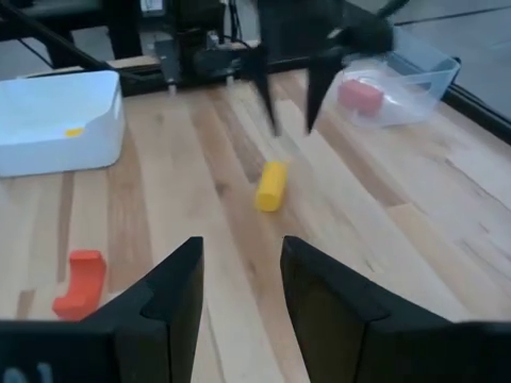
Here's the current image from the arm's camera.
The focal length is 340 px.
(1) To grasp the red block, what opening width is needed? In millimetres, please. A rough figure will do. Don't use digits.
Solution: Forty-one millimetres
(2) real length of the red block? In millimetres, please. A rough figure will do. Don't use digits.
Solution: Sixty-nine millimetres
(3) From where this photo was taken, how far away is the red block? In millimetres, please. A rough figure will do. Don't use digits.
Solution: Four hundred eighty-eight millimetres
